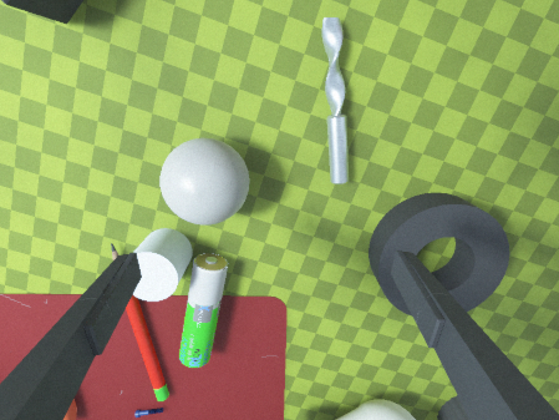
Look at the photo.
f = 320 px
For this image, determine the depth of the bolt located at (147, 411).
around 22.0 centimetres
What's the camera's distance to the pen located at (146, 344)?
around 19.6 centimetres
What distance is the battery located at (202, 309) from the camera at?
around 17.4 centimetres
How far off is the surface at (162, 95) from whoever took this picture?
around 15.4 centimetres
Tell me the distance between the camera and the ball located at (204, 181).
around 12.9 centimetres
which one closer to camera, the surface at (375, 292) or the cap located at (162, 263)?
the cap located at (162, 263)
Need depth of the surface at (273, 135) from the camera.
around 16.1 centimetres
Range to the surface at (269, 367)?
around 21.1 centimetres
